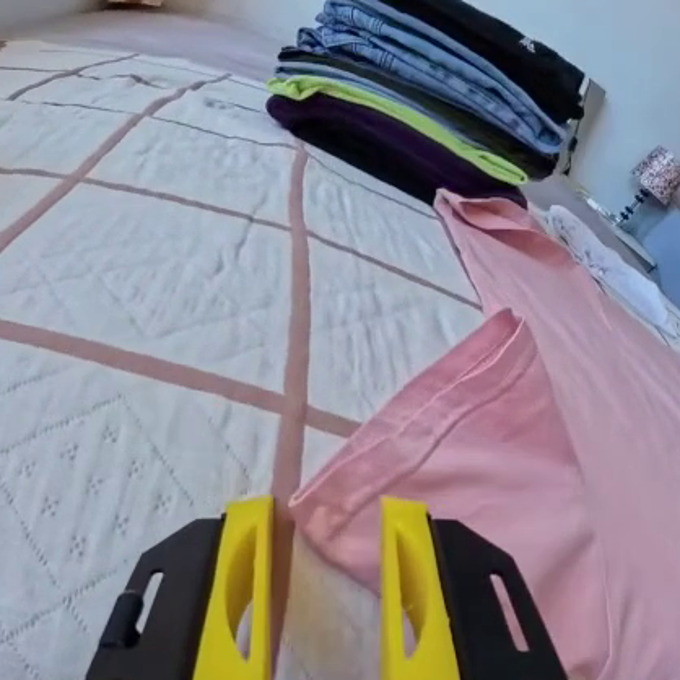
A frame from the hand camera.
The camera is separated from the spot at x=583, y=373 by 0.419 meters.
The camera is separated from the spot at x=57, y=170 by 0.342 meters.
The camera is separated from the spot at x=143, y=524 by 0.152 meters.
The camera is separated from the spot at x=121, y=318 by 0.224 meters.
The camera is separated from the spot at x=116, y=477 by 0.161 meters.
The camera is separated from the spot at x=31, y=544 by 0.131 meters.
